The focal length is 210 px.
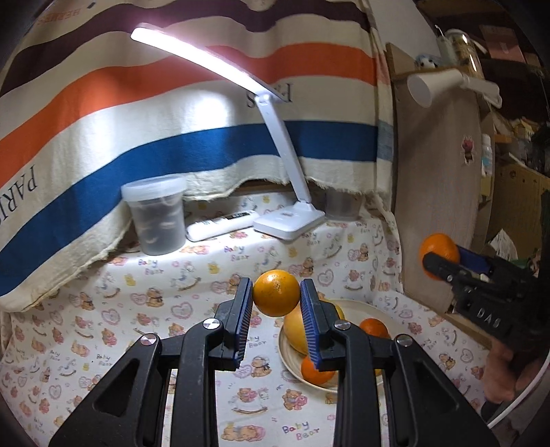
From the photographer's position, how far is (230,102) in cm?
28.4

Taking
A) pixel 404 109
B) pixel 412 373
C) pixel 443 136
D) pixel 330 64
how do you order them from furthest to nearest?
pixel 404 109 > pixel 443 136 > pixel 330 64 > pixel 412 373

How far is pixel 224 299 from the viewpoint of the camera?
323 mm

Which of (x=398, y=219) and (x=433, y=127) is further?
(x=398, y=219)

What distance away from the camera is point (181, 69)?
0.23 meters

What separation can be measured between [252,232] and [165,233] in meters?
0.15

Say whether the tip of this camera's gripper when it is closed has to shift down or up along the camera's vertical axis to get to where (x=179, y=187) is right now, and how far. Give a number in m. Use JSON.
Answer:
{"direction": "up", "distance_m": 0.094}

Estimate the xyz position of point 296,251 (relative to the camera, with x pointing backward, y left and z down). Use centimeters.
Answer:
(-35.7, -3.9, 3.7)

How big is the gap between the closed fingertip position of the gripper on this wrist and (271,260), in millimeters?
211

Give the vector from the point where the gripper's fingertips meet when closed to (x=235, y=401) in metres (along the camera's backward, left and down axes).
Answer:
(-0.067, 0.048, 0.181)

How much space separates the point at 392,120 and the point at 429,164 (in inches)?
5.13

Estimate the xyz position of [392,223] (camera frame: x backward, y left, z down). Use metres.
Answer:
(-0.414, -0.262, -0.013)

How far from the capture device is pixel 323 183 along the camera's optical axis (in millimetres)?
352

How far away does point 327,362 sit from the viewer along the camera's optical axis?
0.206 ft

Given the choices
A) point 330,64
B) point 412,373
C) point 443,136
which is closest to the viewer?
point 412,373

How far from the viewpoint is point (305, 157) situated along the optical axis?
336 mm

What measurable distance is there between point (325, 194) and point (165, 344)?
40.9 cm

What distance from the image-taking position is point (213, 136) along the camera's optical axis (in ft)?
0.94

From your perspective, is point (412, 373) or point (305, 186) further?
point (305, 186)

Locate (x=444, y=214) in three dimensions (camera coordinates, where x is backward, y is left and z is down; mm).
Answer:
(-311, -331, -30)

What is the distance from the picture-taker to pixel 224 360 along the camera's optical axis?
0.205 feet

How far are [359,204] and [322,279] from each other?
0.17 m

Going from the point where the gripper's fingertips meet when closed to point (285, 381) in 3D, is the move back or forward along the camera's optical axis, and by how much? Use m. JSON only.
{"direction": "forward", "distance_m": 0.100}

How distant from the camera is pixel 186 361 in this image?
0.05 metres

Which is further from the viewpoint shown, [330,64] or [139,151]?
[139,151]

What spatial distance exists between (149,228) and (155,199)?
0.154 feet

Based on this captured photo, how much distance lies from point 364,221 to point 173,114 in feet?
1.37
